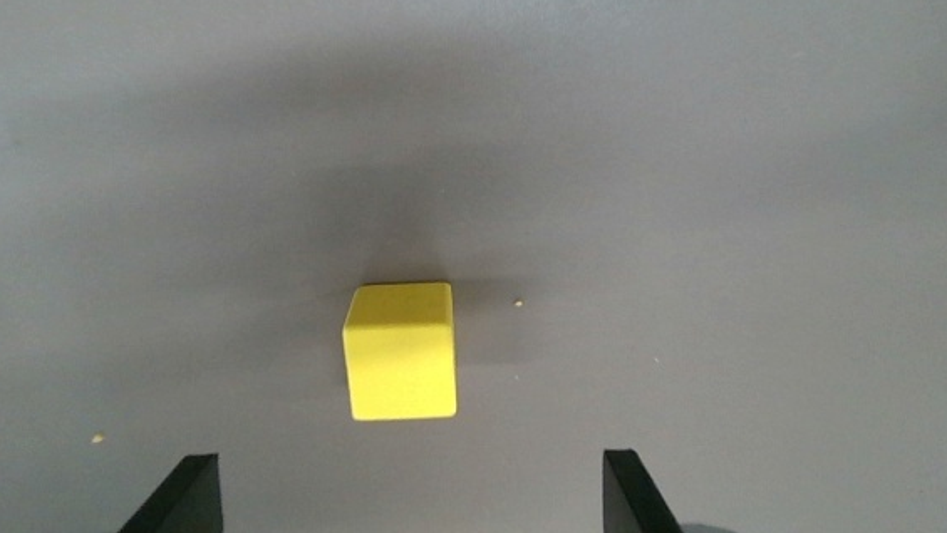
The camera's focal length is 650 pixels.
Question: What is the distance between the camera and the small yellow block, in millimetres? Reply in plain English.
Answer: That's 295 mm.

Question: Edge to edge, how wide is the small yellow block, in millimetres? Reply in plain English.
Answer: I'd estimate 49 mm.

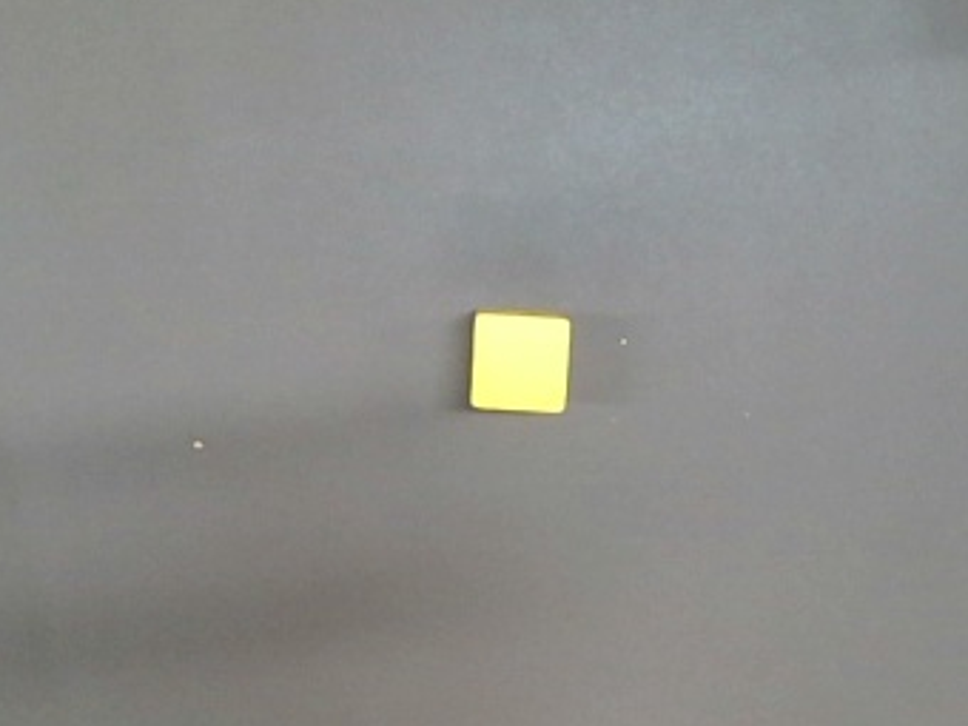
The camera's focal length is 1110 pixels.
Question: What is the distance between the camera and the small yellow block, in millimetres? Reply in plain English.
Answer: That's 569 mm.

